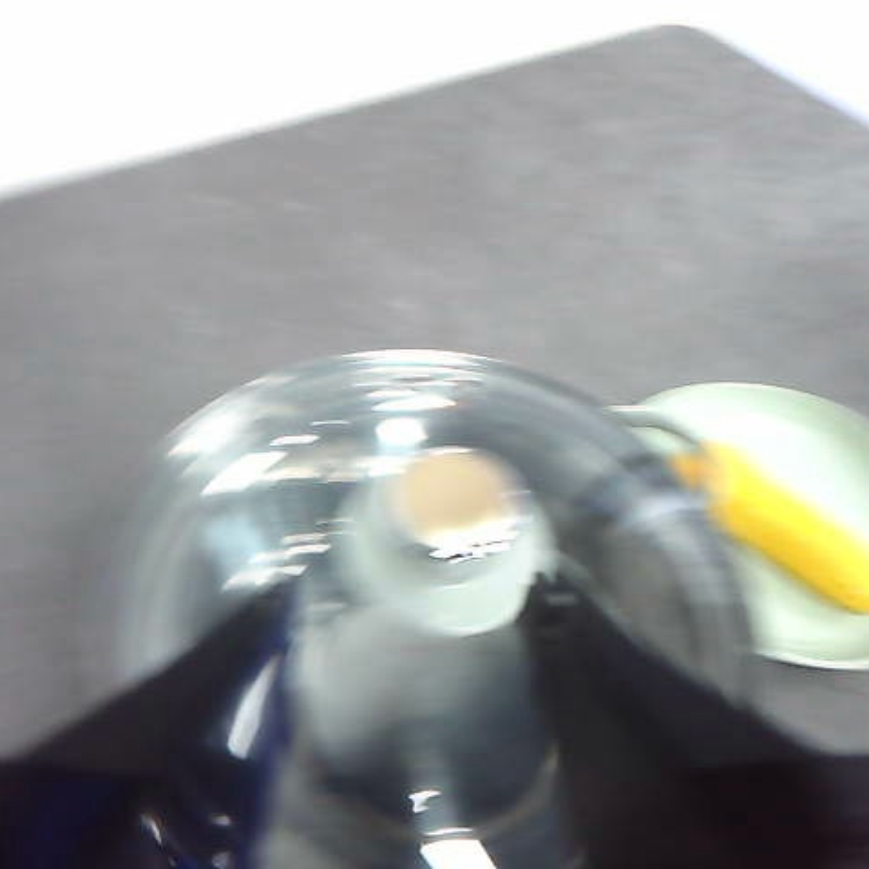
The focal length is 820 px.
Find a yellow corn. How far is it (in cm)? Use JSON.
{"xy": [755, 507], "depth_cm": 47.2}
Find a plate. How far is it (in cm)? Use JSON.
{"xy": [837, 457], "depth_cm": 52.9}
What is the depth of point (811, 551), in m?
0.456
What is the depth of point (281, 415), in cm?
35.5
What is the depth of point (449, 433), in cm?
35.2
